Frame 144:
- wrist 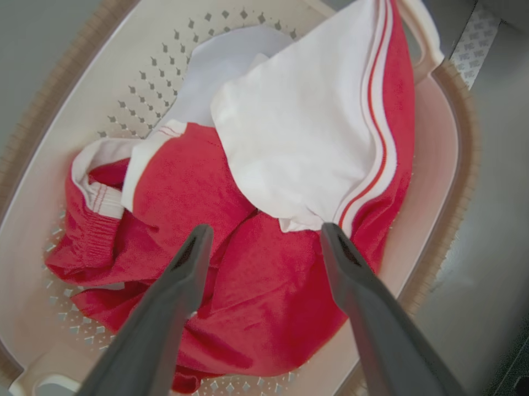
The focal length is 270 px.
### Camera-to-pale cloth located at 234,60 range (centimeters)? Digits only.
24.3

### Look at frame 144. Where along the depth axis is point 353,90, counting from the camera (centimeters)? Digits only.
14.2

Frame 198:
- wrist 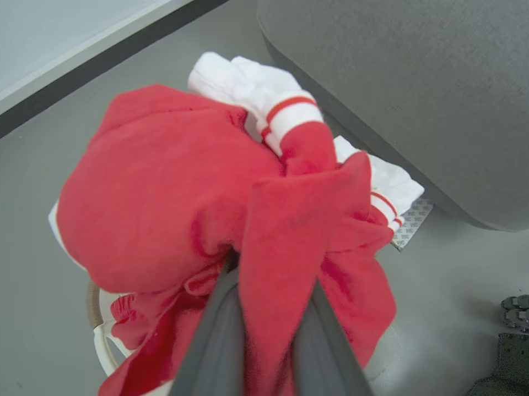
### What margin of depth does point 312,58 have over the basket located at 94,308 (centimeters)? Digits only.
16.8

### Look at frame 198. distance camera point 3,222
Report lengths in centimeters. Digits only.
43.6

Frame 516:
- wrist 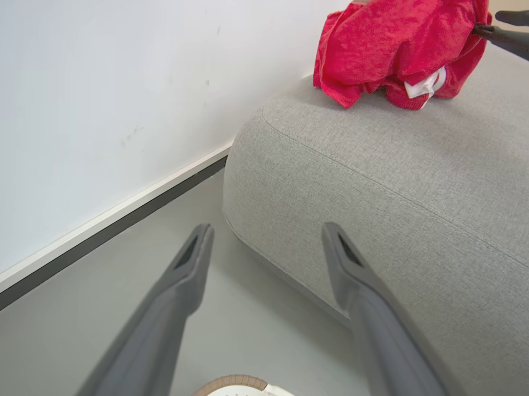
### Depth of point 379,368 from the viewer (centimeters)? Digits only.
5.9

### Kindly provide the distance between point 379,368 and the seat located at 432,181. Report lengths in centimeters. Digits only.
30.5

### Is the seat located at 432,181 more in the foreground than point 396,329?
No

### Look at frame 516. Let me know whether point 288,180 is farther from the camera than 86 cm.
No

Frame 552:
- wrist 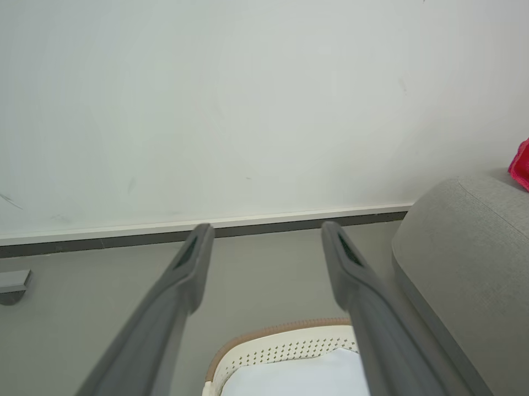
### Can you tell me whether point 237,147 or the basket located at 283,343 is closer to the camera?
basket located at 283,343

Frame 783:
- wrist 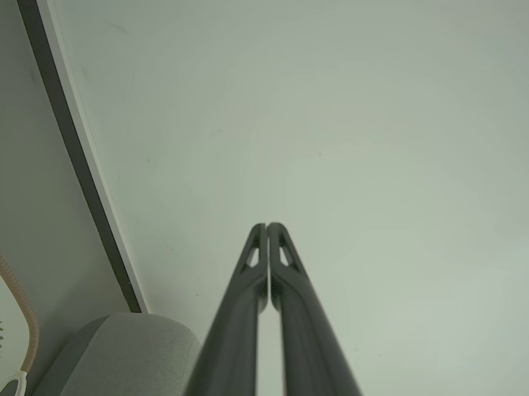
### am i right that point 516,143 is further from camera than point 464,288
No

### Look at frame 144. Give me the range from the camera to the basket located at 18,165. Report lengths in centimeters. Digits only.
15.3

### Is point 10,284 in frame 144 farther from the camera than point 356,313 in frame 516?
Yes

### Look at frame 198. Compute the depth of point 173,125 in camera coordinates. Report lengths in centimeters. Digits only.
10.6

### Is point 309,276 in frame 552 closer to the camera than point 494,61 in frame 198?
No

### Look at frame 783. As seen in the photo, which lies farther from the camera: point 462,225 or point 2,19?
point 462,225

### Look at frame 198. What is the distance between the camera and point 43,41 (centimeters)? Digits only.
43.9

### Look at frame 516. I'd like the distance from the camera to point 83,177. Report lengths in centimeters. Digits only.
46.6

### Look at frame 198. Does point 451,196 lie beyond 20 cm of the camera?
Yes

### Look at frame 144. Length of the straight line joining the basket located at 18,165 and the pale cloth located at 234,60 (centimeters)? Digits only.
18.1

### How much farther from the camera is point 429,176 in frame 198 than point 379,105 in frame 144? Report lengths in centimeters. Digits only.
28.2

